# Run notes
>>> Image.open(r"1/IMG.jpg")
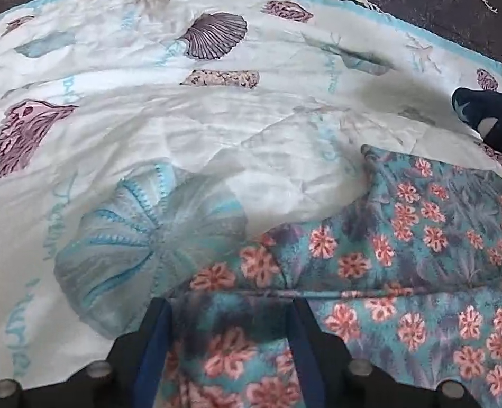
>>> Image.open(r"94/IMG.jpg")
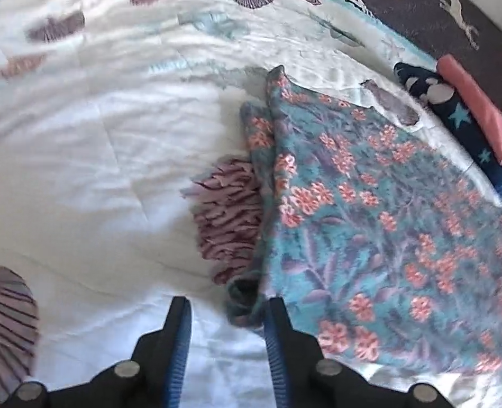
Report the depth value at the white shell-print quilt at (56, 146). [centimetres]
19.7
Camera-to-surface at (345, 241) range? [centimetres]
19.0
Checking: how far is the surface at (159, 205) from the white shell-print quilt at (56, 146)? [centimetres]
9.7
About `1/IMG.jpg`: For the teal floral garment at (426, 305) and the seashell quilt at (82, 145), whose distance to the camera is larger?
seashell quilt
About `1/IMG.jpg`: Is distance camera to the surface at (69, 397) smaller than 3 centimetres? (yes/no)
No
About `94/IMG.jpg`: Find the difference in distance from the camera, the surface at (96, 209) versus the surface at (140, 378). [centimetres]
9.3
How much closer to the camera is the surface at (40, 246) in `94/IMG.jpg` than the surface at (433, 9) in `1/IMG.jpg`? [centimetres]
51.9
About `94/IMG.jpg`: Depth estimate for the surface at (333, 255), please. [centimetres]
17.8
